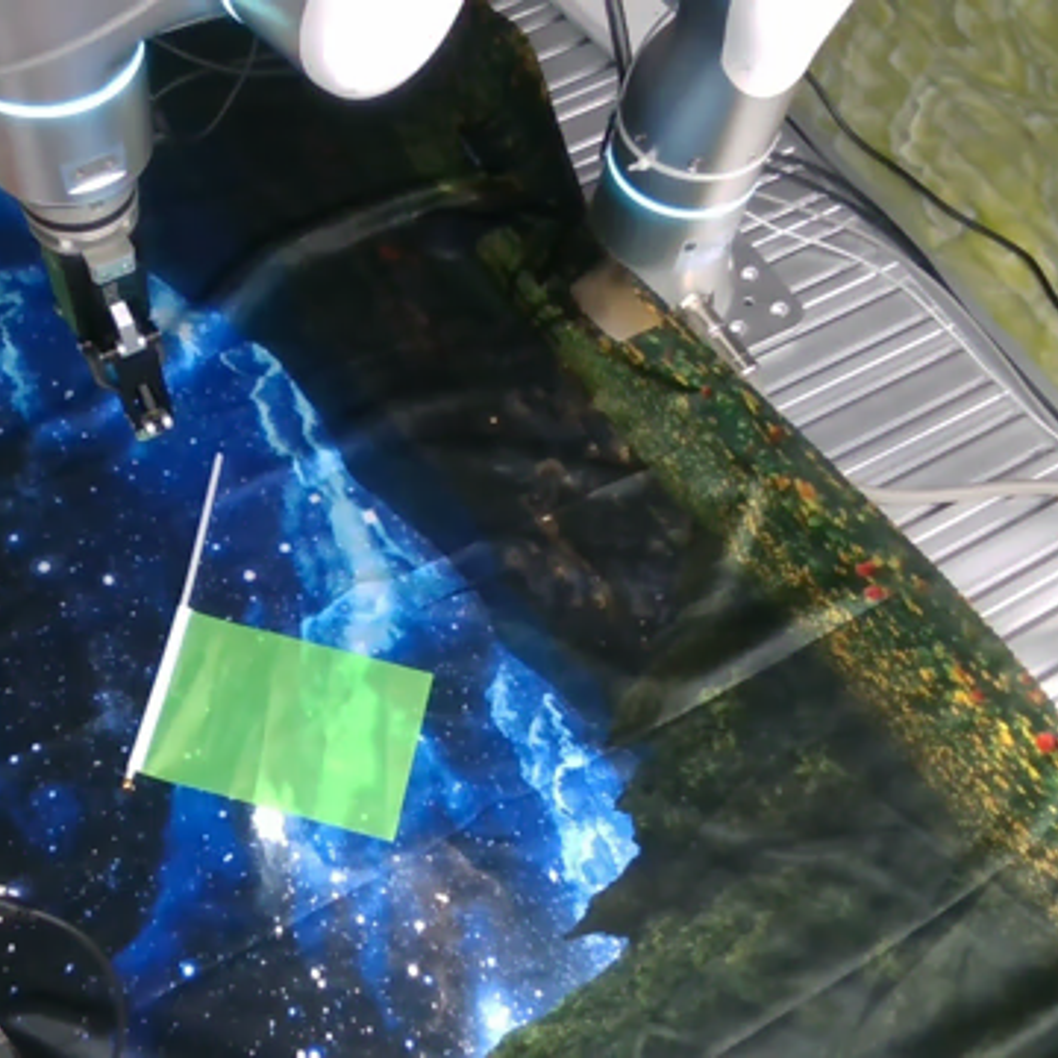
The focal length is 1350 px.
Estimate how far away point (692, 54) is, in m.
0.954
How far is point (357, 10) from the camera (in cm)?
60.4
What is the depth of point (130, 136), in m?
0.721
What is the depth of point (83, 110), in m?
0.690
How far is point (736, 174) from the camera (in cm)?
104.0
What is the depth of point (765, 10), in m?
0.877
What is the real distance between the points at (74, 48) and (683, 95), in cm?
51.2
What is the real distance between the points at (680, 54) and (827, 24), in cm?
9.9
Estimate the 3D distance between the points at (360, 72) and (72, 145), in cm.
16.2
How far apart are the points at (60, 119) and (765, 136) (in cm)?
57.7
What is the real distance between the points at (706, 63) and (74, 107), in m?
0.487
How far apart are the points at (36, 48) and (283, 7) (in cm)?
11.9
